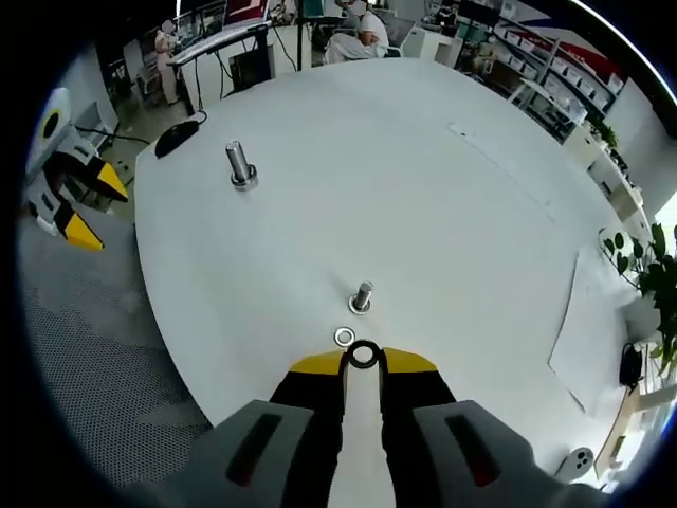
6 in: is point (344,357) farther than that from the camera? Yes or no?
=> No
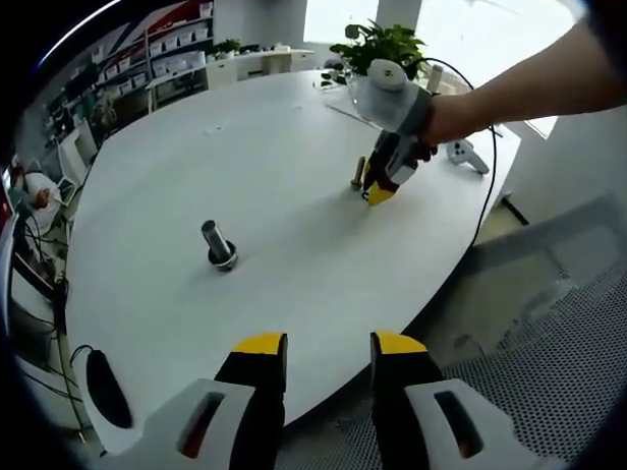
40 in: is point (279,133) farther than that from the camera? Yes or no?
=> No
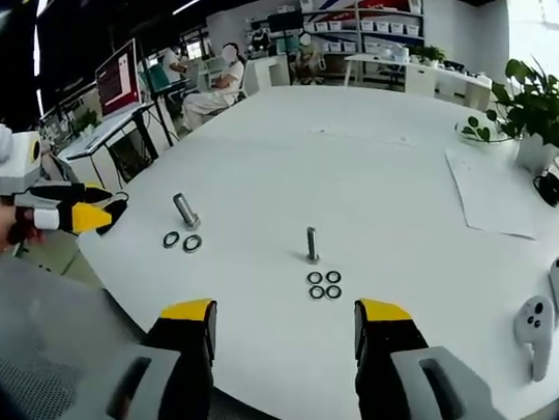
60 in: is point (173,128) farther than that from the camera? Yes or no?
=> Yes
